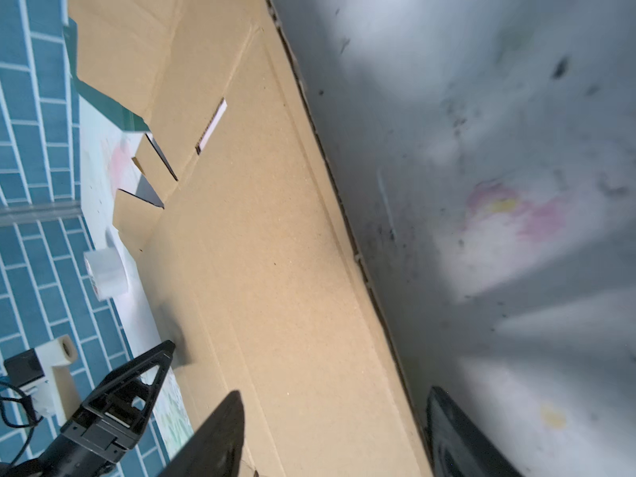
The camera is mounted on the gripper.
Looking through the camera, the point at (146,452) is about 69.9 centimeters away.
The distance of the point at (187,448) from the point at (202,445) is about 0.4 centimeters.
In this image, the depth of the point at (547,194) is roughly 7.9 centimeters.
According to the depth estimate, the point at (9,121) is 52.5 centimeters from the camera.
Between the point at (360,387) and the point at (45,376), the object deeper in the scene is the point at (45,376).
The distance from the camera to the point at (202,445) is 6.9 centimeters.
